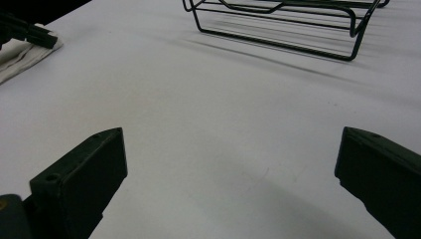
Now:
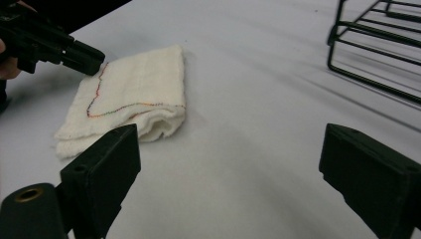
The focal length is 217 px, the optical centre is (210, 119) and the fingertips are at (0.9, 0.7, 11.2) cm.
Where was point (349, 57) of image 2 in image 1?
[214, 23]
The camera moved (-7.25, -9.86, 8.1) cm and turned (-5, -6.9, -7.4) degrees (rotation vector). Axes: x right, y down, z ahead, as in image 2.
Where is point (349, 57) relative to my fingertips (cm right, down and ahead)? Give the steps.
Same point in image 1: (214, 23)
Lens distortion: small
Corrected for the turn = (214, 23) rotated by (5, 6.9, 7.4) degrees = (255, 1)
Disparity in x = 255 − 349 = -94 px
Pixels from centre = 255 − 210 = 45 px
Depth = (focal length × move right − pixels from centre × move ahead) ÷ disparity = (217 × (-7.25) − 45 × 8.1) ÷ (-94) = (-1573.25 − 364.5) ÷ (-94) = -1937.75 ÷ (-94) = 20.6 cm
Right of the camera ≈ 13.4 cm
Down from the camera ≈ -5.9 cm
Offset = (right, down, depth) − fingertips = (13.4, -5.9, 20.6) − (0.9, 0.7, 11.2) = (12.5, -6.6, 9.4) cm
Is that point where the fingertips would close? no
